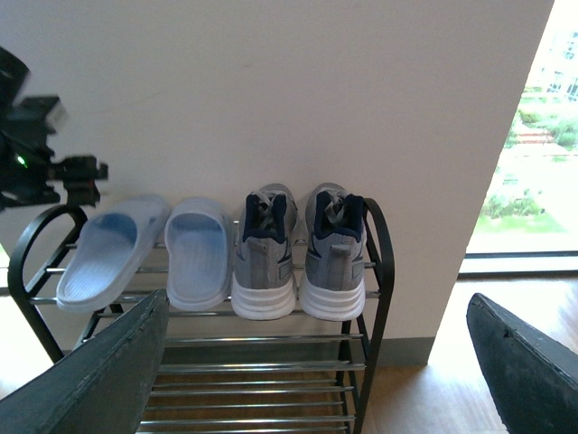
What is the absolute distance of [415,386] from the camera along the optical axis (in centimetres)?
91.0

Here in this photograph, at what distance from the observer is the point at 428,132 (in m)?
0.575

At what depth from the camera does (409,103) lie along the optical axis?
1.803 feet

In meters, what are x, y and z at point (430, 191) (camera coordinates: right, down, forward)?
(0.248, -0.053, 0.631)

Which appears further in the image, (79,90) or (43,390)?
(79,90)

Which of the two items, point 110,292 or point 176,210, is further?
point 176,210

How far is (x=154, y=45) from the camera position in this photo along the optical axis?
0.491 metres

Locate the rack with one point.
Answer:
(374, 271)

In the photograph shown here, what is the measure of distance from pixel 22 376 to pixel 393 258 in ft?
3.347

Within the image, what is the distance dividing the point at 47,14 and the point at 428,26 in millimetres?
508

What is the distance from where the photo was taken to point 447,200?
0.642 m

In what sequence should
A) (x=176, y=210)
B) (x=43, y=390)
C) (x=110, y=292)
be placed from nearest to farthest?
(x=43, y=390) → (x=110, y=292) → (x=176, y=210)

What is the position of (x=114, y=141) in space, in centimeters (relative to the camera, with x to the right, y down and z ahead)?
(-27.5, -12.5, 56.2)

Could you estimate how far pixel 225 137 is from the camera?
567mm

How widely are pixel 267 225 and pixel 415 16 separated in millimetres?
350

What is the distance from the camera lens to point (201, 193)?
0.616 meters

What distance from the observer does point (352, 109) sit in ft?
1.807

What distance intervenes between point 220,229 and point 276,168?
142mm
